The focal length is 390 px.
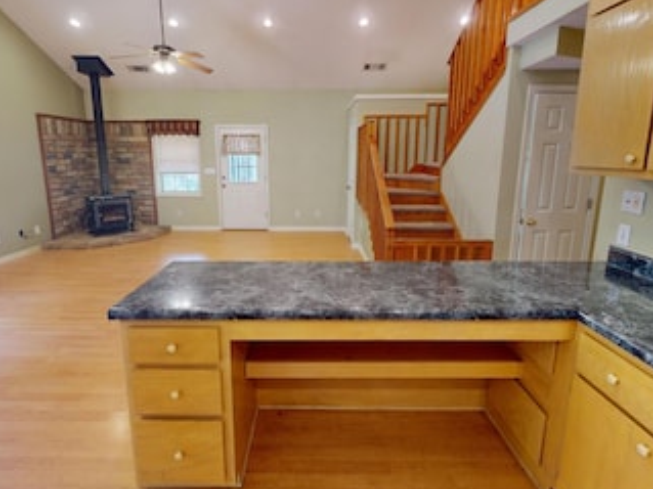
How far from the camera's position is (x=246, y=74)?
6.09 metres

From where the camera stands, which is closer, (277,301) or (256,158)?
(277,301)

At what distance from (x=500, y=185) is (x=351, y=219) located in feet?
11.1

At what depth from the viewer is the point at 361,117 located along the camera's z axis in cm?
575

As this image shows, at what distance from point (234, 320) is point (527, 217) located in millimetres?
2690

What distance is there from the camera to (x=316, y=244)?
245 inches

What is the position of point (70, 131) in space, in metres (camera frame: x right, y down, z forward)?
(-4.24, -1.88, 6.10)

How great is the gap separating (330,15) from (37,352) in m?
4.68

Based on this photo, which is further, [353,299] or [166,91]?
[166,91]

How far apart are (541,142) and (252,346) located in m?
2.69

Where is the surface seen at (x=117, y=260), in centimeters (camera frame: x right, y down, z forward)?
(-287, 19, 522)

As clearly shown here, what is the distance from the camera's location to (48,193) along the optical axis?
18.8ft

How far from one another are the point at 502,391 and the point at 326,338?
44.6 inches

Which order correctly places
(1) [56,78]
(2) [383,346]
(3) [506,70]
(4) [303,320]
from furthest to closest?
(1) [56,78] → (3) [506,70] → (2) [383,346] → (4) [303,320]

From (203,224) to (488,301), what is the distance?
6353 millimetres

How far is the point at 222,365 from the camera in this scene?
1.53 metres

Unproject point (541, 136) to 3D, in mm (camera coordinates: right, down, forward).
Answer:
(1653, -863, 3059)

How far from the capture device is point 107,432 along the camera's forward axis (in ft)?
6.83

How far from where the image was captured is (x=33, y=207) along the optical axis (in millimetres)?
5470

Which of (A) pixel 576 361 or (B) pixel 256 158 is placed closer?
(A) pixel 576 361

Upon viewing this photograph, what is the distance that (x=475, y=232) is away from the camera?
11.8 feet

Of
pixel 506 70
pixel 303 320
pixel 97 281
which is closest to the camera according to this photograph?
pixel 303 320

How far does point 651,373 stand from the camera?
4.01 ft
